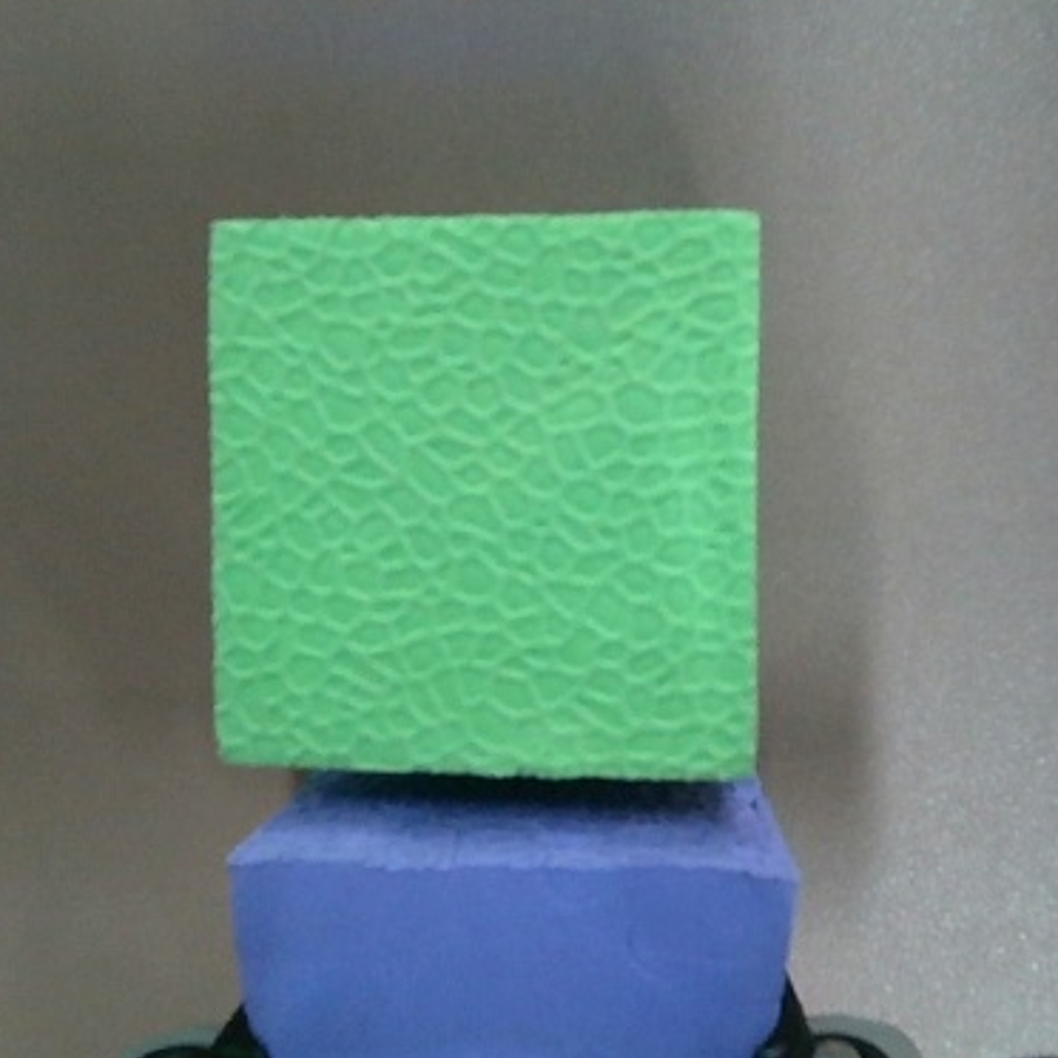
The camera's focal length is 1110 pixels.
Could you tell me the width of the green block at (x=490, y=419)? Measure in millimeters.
60 mm
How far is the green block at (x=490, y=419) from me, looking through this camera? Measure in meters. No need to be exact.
0.12 m
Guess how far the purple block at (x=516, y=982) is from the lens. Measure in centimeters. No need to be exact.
11 cm
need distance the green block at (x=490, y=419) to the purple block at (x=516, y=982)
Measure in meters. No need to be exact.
0.06 m
